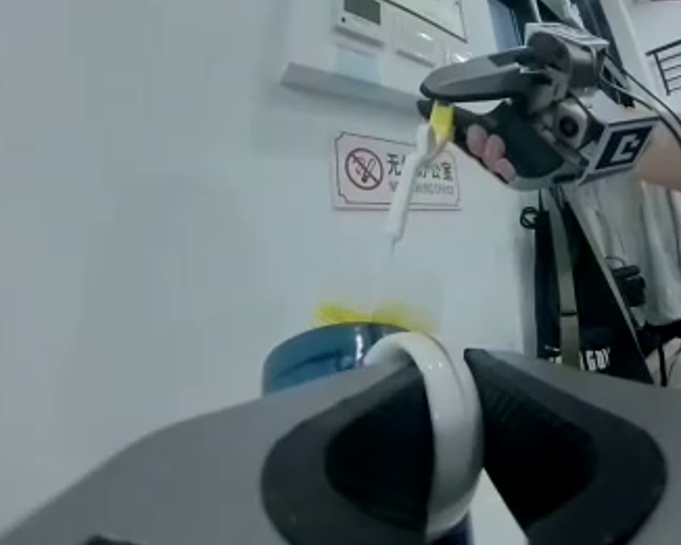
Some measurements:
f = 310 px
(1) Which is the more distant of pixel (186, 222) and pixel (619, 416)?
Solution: In this photo, of pixel (186, 222) and pixel (619, 416), the more distant one is pixel (186, 222).
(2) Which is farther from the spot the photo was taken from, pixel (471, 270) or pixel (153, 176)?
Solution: Between pixel (471, 270) and pixel (153, 176), the more distant from the lens is pixel (471, 270).
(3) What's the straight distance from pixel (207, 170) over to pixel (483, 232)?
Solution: The direct distance between pixel (207, 170) and pixel (483, 232) works out to 47.8 centimeters.
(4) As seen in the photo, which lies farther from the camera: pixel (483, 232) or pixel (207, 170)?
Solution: From the camera's viewpoint, the farther of pixel (483, 232) and pixel (207, 170) is pixel (483, 232).
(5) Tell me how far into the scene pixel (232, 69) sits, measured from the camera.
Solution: In this image, the depth of pixel (232, 69) is roughly 36.7 centimeters.
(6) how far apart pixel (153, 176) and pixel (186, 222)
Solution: The actual distance between pixel (153, 176) and pixel (186, 222) is close to 6.2 centimeters.
